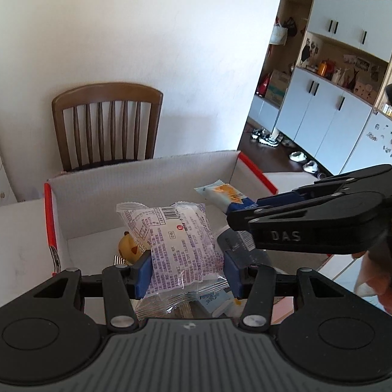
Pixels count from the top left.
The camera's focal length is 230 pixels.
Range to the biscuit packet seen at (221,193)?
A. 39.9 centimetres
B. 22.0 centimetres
B.
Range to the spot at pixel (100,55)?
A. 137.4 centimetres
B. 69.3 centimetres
B.
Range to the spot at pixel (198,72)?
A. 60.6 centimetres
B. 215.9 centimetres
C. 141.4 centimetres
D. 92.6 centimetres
D.
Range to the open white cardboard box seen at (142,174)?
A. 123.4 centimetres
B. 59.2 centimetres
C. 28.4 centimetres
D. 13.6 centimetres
C.
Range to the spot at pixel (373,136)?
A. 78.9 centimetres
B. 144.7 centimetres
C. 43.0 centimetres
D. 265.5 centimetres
B.
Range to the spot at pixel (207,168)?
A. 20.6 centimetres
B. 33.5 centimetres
B.
